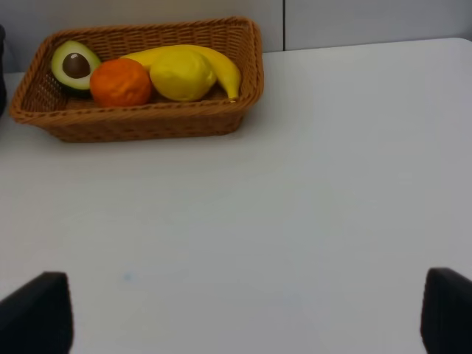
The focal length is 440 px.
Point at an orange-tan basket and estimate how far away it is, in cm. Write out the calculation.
Location: (148, 122)
Edges: (15, 92), (263, 73)
Apparent span = √((263 - 15)² + (92 - 73)²) = 249 px
True span ≈ 29.7 cm
Distance from the camera = focal length · true span / apparent span = 440 · 29.7 / 249 = 52.5 cm
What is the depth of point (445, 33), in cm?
65.6
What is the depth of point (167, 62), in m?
0.544
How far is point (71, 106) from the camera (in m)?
0.609
